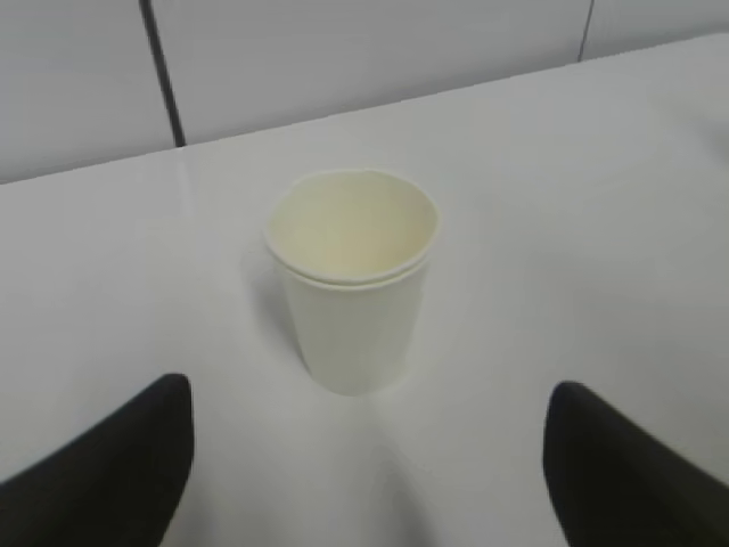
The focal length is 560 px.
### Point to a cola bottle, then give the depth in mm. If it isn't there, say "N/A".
N/A

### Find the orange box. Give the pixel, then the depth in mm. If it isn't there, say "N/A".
N/A

### Find the cup and give the pixel. If it isn't there, say "N/A".
column 353, row 285

